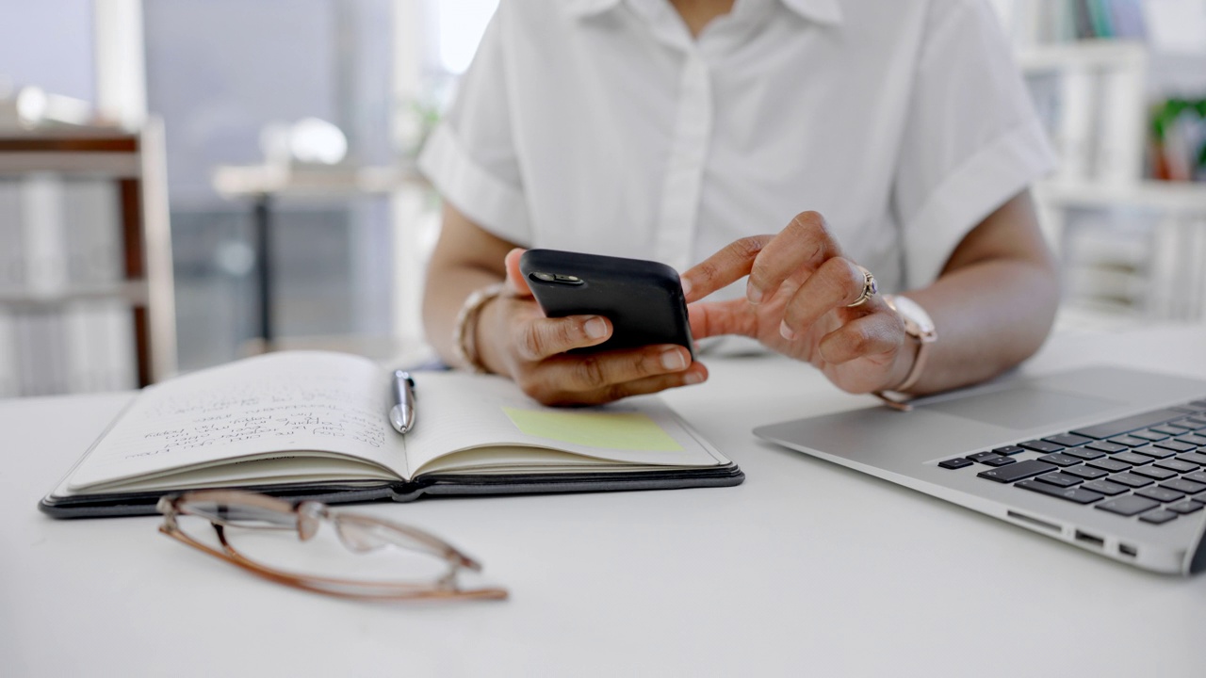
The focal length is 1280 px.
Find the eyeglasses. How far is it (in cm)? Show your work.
Position in the image: (306, 528)
Edge pixels: (157, 507), (504, 589)
Apparent size = √((504 − 157)² + (589 − 507)²) = 357 px
True size ≈ 12.5 cm
Distance from the camera = focal length × true size ÷ apparent size = 1280 × 12.5 ÷ 357 = 44.8 cm
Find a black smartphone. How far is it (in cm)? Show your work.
Position in the image: (611, 296)
Edge pixels: (520, 265), (690, 323)
Apparent size = √((690 − 520)² + (323 − 265)²) = 180 px
True size ≈ 7.9 cm
Distance from the camera = focal length × true size ÷ apparent size = 1280 × 7.9 ÷ 180 = 56.2 cm
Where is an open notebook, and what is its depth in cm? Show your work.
Position in the image: (358, 438)
Edge pixels: (98, 443), (740, 472)
Apparent size = √((740 − 98)² + (472 − 443)²) = 643 px
True size ≈ 27.6 cm
Distance from the camera = focal length × true size ÷ apparent size = 1280 × 27.6 ÷ 643 = 54.9 cm
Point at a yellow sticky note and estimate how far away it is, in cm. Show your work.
Position in the image: (595, 428)
Edge pixels: (507, 415), (681, 446)
Apparent size = √((681 − 507)² + (446 − 415)²) = 177 px
True size ≈ 8.2 cm
Distance from the camera = focal length × true size ÷ apparent size = 1280 × 8.2 ÷ 177 = 59.3 cm
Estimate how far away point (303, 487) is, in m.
0.518
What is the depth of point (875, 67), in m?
0.865
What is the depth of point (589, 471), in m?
0.548
